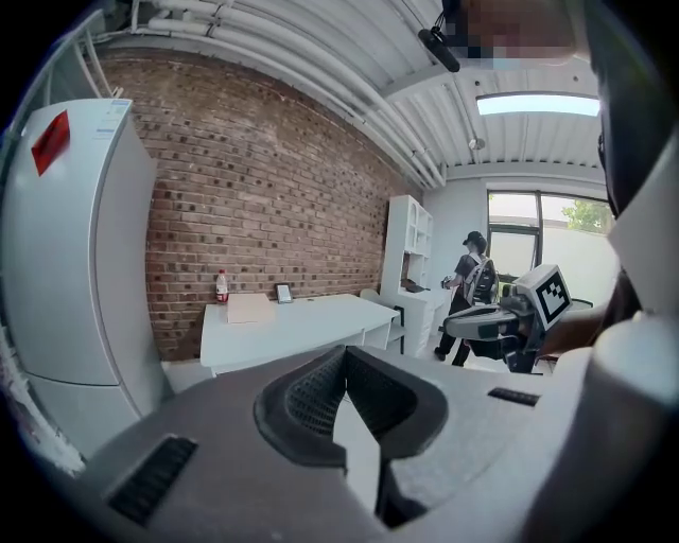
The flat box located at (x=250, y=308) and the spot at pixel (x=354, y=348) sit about 86.2 centimetres from each other.
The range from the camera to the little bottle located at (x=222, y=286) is 82.9 centimetres.
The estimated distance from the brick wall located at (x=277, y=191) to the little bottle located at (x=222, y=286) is 74.8 centimetres.
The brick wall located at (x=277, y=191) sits 104.5 centimetres from the camera.
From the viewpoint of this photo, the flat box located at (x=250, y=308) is 78.2 centimetres away.
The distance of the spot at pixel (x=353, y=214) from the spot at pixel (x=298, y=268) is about 80.5 centimetres.
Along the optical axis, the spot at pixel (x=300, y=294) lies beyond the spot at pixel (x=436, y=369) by 123.7 centimetres.
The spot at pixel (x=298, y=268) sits 126.0 centimetres from the camera.
